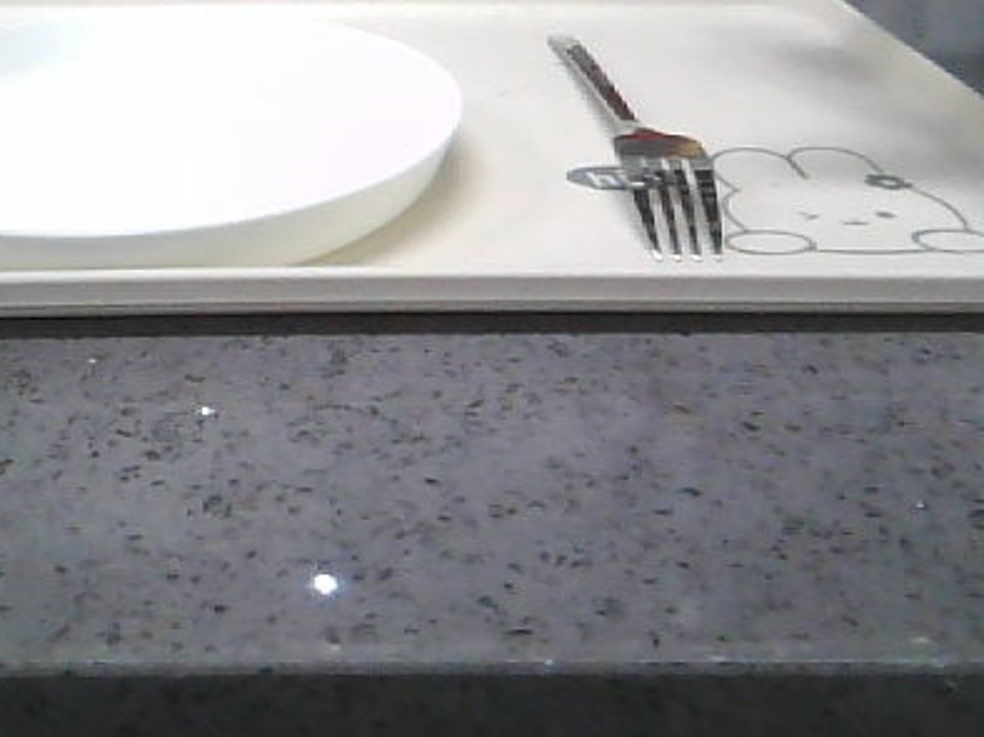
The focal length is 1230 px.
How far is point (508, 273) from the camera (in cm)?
26.5
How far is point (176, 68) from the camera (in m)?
0.427
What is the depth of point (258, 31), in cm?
42.6
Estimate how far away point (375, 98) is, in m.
0.396
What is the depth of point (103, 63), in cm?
42.3
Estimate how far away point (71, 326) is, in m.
0.273
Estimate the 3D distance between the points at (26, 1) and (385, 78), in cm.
18.6
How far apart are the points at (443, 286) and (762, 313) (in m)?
0.073
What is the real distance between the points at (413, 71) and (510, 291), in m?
0.134
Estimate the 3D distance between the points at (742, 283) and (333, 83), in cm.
18.2
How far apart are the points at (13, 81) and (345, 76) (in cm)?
11.0
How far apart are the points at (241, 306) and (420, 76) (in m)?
0.137
